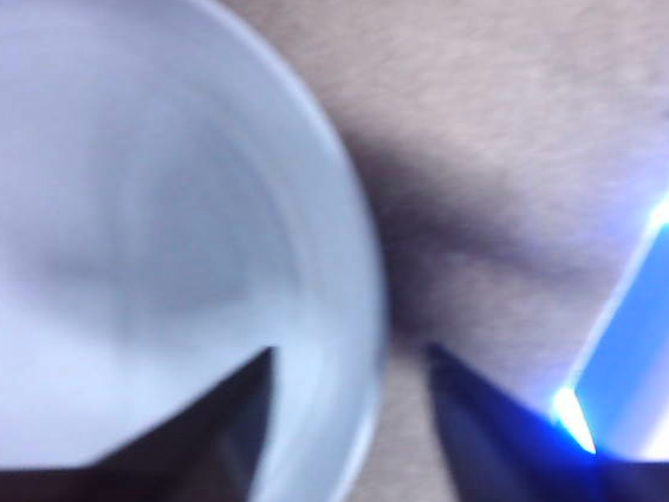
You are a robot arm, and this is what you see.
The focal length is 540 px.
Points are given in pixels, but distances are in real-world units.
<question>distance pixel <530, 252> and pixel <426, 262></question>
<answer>It comes to 1.2 inches.</answer>
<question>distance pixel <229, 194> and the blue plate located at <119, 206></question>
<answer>It comes to 1.4 inches.</answer>
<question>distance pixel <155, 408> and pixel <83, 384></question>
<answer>It comes to 1.0 inches.</answer>
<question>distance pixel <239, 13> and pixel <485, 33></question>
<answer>It comes to 2.7 inches.</answer>
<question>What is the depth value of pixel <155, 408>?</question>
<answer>Close to 6.9 inches.</answer>
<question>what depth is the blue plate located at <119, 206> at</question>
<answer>Roughly 6.6 inches from the viewpoint.</answer>
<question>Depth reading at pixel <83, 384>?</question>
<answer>It's 7.0 inches away.</answer>
